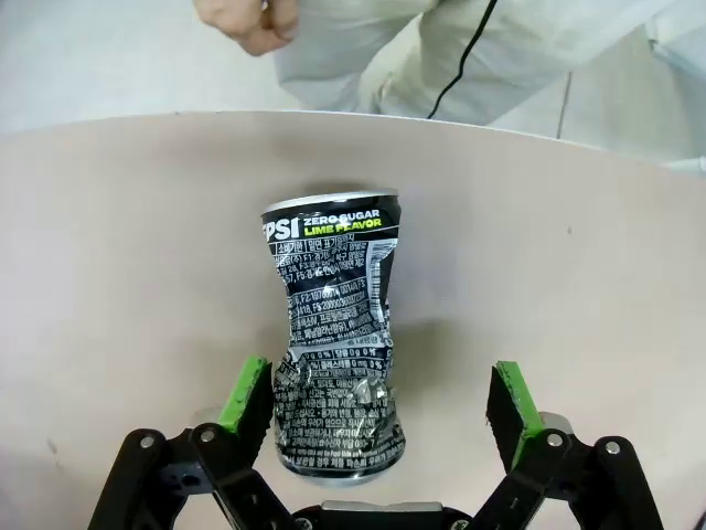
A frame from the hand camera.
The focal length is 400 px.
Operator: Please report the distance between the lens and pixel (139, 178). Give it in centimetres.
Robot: 15.5 cm
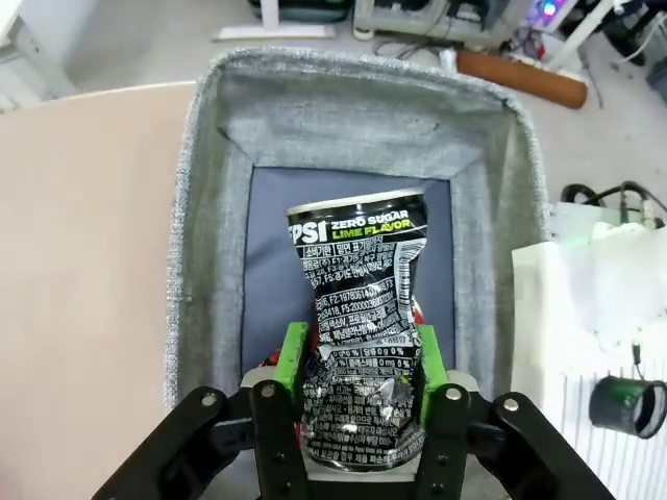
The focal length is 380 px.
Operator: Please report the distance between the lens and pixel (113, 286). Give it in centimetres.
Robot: 27.0 cm
